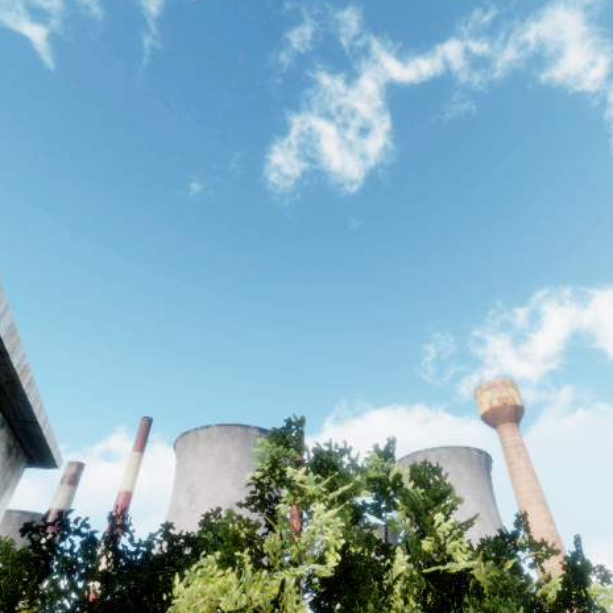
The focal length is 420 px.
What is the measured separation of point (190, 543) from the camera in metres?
20.5

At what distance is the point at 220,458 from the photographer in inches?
3233

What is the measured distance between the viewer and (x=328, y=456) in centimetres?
1334

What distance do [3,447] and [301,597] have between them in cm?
861

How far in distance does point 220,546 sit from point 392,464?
10135mm

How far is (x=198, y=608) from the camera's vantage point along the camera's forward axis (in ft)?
27.5

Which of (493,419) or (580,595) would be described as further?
(493,419)

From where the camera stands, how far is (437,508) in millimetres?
14429

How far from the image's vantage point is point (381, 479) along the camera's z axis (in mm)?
16103

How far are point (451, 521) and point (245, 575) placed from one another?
7668mm

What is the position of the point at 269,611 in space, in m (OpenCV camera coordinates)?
(-0.72, 6.56, 9.31)

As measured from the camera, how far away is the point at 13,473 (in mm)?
12825

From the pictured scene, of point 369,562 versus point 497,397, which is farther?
point 497,397

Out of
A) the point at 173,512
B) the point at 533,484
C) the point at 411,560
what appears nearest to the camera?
the point at 411,560

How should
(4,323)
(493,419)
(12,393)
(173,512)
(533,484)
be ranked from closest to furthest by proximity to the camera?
(4,323), (12,393), (533,484), (493,419), (173,512)

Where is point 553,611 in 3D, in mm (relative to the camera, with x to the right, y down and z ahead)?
(10233, 12545, 16667)

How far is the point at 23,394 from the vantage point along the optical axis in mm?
10996

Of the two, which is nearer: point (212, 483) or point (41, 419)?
point (41, 419)

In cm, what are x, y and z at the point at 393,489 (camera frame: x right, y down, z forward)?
(344, 703, 1602)

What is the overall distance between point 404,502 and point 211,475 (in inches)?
2878

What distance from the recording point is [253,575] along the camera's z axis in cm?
1095

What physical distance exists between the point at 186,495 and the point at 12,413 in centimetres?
7622

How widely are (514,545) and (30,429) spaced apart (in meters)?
20.1
